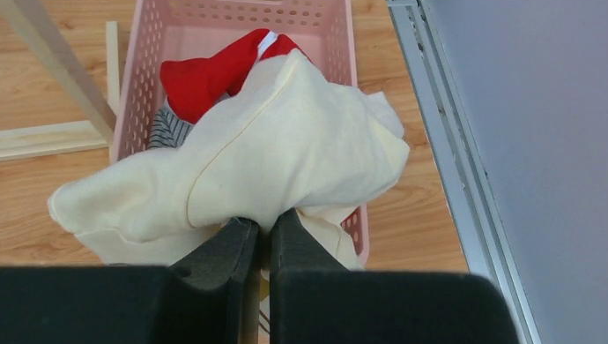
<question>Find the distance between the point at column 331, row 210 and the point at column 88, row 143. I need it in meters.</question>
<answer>around 0.316 meters</answer>
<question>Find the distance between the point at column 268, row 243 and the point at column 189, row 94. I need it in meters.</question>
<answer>around 0.246 meters</answer>
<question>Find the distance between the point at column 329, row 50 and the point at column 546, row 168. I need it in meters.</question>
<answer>around 0.265 meters</answer>
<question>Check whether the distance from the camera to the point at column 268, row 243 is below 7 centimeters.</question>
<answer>no</answer>
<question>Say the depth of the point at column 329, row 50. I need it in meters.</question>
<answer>around 0.428 meters</answer>
